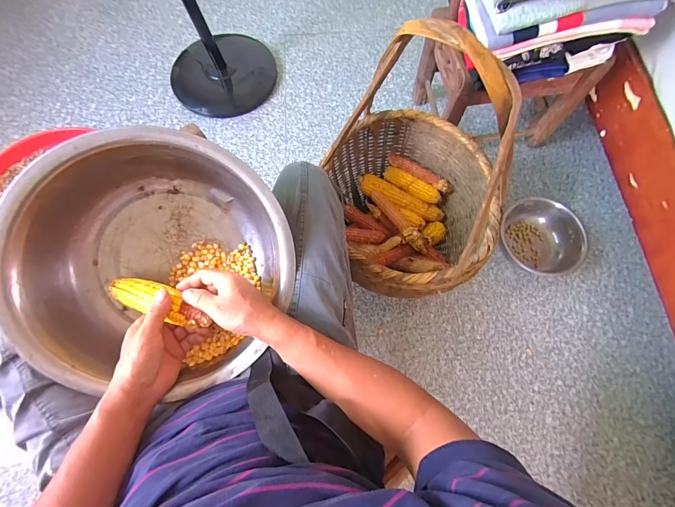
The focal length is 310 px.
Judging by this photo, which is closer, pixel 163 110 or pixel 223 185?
pixel 223 185

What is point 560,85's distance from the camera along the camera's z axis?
0.807 metres

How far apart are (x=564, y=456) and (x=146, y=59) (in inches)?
69.72

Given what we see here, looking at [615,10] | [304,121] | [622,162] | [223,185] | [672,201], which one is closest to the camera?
[223,185]

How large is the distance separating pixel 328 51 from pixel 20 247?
1.123 metres

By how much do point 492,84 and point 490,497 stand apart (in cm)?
37.2

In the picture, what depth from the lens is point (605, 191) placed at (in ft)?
3.160

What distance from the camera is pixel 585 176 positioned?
3.212 feet

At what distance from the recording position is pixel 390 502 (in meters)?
0.239

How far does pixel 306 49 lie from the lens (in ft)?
3.786

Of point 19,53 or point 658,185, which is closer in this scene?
point 658,185

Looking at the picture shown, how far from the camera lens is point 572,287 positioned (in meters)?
0.888

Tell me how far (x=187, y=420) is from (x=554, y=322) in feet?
3.000

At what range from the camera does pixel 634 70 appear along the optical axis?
28.74 inches

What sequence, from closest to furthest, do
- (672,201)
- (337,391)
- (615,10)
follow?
1. (337,391)
2. (615,10)
3. (672,201)

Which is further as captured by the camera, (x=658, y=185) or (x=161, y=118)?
(x=161, y=118)

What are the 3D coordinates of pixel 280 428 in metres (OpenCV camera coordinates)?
(-0.056, 0.175, 0.314)

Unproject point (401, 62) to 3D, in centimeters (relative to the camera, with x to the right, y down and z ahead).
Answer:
(23.0, -69.1, 113.7)

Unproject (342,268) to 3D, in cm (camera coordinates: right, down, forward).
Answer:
(0.8, 2.4, 48.4)

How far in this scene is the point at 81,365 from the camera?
39.8 centimetres

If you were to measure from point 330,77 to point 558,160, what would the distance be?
0.808m

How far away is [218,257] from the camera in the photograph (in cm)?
51.0

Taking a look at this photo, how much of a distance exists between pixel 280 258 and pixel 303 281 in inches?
1.90
